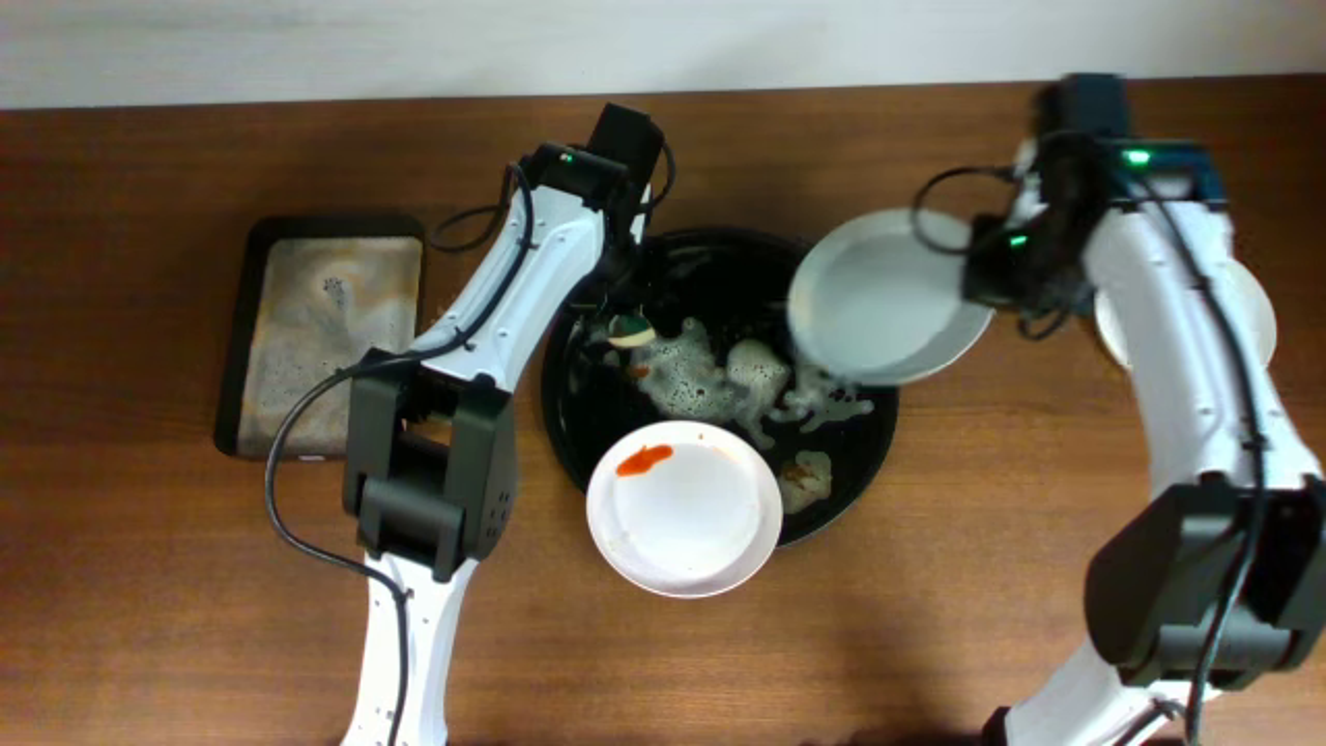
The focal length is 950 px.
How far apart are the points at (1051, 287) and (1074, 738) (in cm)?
31.5
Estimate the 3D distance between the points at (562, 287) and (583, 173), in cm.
8.6
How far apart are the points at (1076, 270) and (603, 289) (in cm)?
37.7
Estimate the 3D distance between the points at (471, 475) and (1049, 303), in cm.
46.5
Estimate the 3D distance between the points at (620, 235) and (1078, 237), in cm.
32.0
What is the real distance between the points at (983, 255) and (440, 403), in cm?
43.3
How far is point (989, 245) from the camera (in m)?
0.74
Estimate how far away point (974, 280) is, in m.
0.73
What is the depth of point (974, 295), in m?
0.75
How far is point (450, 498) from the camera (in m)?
0.56
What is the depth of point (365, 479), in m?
0.57
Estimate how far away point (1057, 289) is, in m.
0.71
